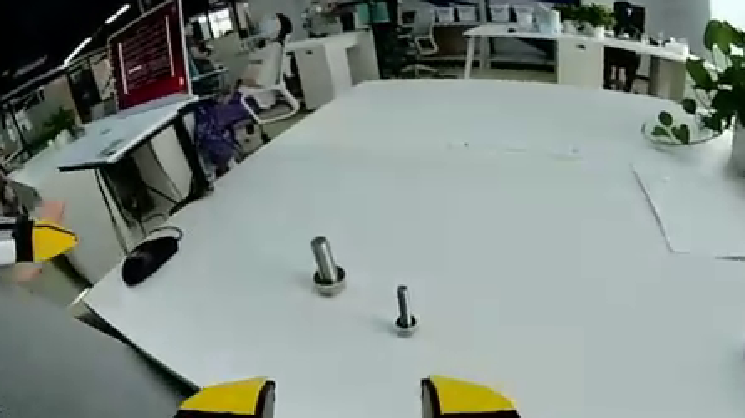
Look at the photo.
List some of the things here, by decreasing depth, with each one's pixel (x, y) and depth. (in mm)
- white storage bin: [501, 14], 4351 mm
- white storage bin: [523, 12], 4138 mm
- black computer mouse: [151, 253], 505 mm
- metal bolt: [320, 248], 369 mm

